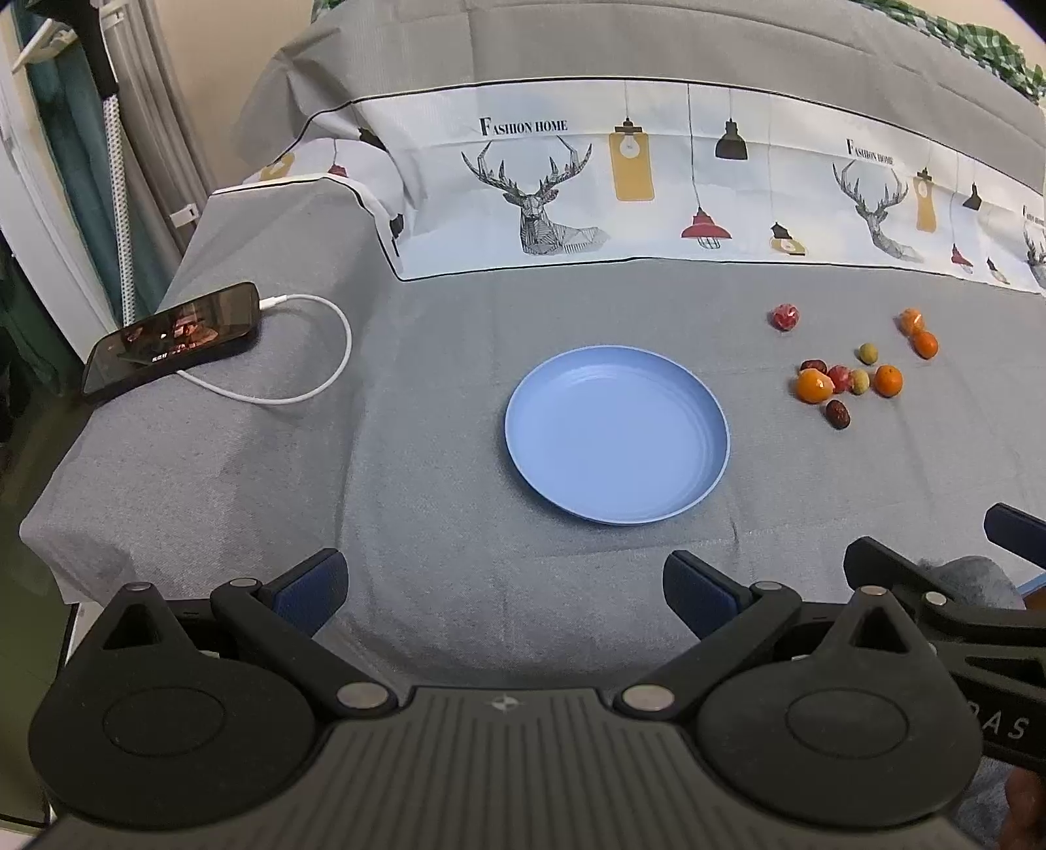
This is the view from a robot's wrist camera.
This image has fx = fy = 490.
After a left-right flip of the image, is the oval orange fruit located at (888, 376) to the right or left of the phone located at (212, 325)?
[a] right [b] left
[b]
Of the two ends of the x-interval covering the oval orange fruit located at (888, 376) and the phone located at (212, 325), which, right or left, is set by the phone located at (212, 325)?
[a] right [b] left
[b]
